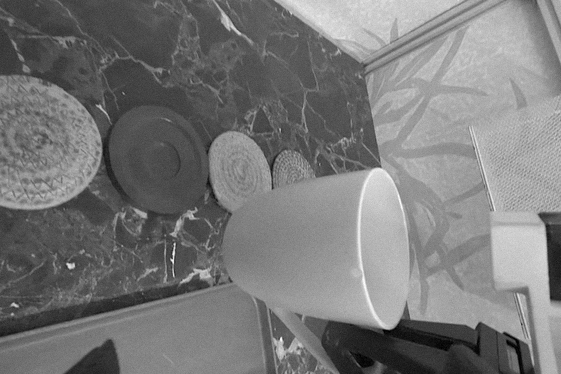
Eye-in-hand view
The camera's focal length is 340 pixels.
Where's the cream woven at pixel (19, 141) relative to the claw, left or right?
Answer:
Left.
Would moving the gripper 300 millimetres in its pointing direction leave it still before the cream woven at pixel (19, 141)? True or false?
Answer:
False.
